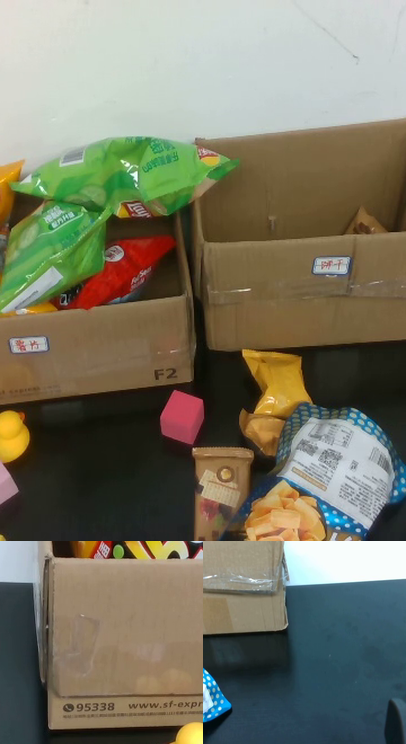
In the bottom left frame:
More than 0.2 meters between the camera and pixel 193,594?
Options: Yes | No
Yes

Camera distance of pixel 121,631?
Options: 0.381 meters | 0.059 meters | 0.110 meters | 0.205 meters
0.381 meters

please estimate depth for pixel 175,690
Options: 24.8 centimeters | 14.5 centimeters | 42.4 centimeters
42.4 centimeters

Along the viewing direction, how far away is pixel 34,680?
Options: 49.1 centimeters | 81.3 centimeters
49.1 centimeters

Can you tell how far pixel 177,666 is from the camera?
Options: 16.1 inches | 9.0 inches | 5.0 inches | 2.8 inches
16.1 inches

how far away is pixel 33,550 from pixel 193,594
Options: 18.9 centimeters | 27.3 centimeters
27.3 centimeters

